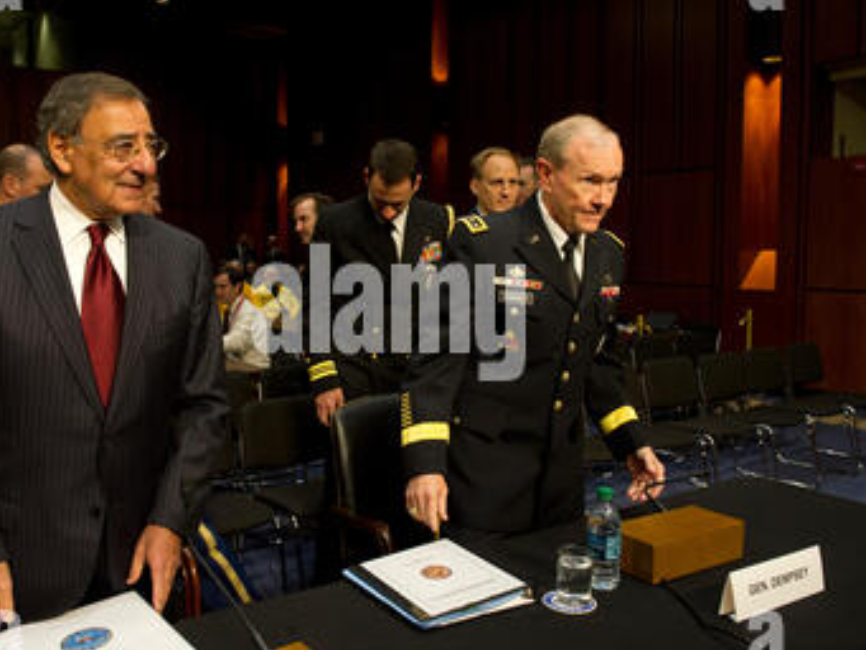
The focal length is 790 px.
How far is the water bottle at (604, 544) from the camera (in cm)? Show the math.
Edges: (604, 483), (604, 592)
Physical size ≈ 22.2 cm
Size in the image = 592 - 483 = 109 px
Depth = focal length × physical size / size in the image = 790 × 22.2 / 109 = 160.9 cm
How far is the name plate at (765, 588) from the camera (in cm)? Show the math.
Edges: (719, 604), (824, 570)
Physical size ≈ 20.9 cm
Size in the image = √((824 - 719)² + (604 - 570)²) = 110 px
Depth = focal length × physical size / size in the image = 790 × 20.9 / 110 = 150.1 cm
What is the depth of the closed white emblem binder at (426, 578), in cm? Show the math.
Edges: (343, 572), (532, 602)
Physical size ≈ 36.4 cm
Size in the image = √((532 - 343)² + (602 - 572)²) = 191 px
Depth = focal length × physical size / size in the image = 790 × 36.4 / 191 = 150.6 cm
